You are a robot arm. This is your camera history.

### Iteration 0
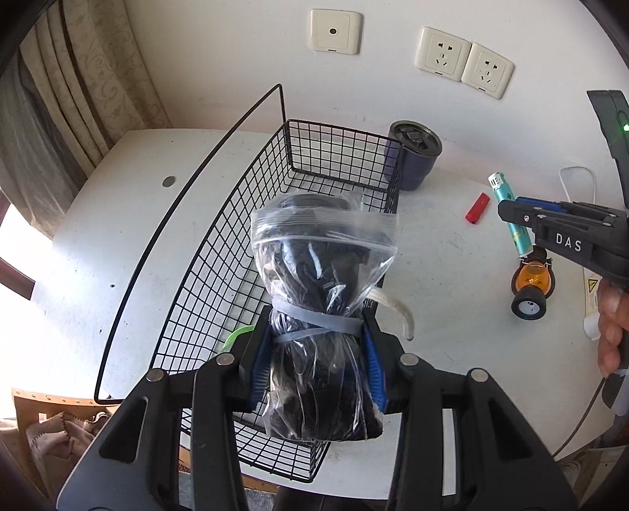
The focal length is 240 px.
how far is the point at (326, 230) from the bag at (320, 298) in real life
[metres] 0.026

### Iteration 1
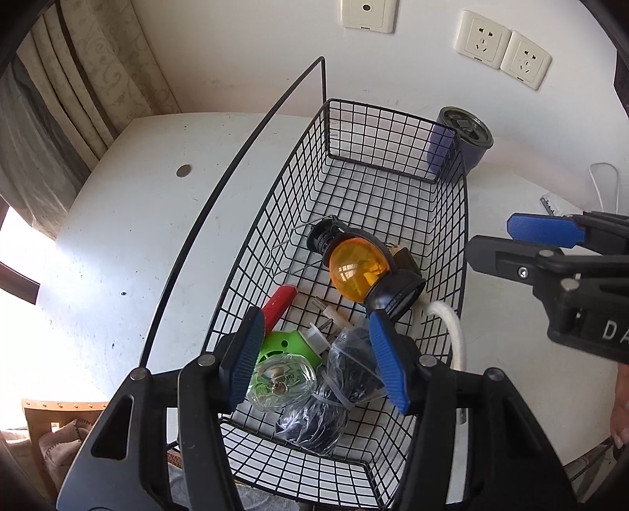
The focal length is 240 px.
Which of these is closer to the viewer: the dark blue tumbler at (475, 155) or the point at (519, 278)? point at (519, 278)
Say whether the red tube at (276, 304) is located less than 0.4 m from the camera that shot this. yes

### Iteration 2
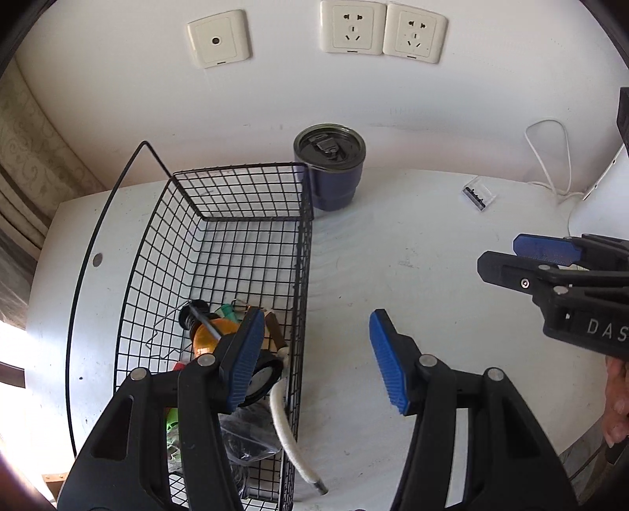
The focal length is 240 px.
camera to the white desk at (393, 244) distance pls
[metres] 0.266
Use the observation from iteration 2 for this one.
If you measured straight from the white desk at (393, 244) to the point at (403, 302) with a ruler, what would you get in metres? 0.068

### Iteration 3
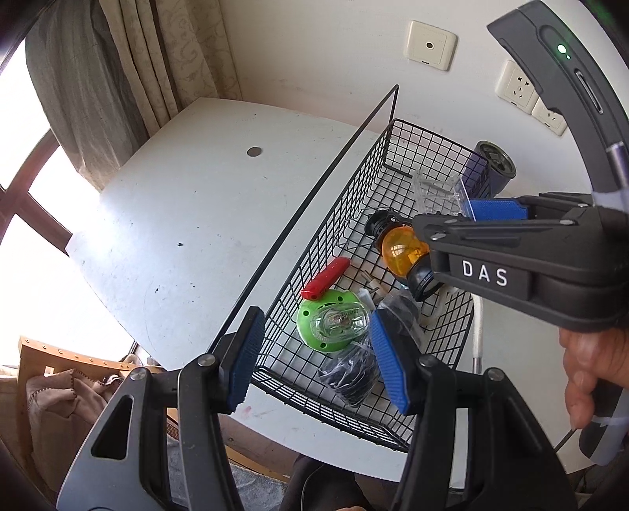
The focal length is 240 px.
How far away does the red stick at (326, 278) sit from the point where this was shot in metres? 0.240
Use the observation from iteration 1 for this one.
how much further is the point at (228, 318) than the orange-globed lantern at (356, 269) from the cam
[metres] 0.039
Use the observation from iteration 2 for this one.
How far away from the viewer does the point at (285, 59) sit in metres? 0.254
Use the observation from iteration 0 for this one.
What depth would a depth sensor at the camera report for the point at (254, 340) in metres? 0.088
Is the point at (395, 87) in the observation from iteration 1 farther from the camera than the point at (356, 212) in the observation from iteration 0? yes
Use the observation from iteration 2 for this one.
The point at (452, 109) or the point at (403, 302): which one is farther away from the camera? point at (452, 109)
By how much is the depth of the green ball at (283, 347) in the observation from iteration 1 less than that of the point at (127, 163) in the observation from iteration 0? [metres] 0.183
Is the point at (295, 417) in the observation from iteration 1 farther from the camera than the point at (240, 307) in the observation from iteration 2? no
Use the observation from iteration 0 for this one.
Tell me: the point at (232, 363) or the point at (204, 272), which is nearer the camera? point at (232, 363)
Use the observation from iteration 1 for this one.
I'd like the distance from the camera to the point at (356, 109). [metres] 0.402
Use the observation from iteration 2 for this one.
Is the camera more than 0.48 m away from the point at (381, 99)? no
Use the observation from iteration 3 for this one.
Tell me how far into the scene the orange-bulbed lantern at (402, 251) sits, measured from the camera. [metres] 0.232
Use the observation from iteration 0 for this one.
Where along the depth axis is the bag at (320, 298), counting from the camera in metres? 0.090
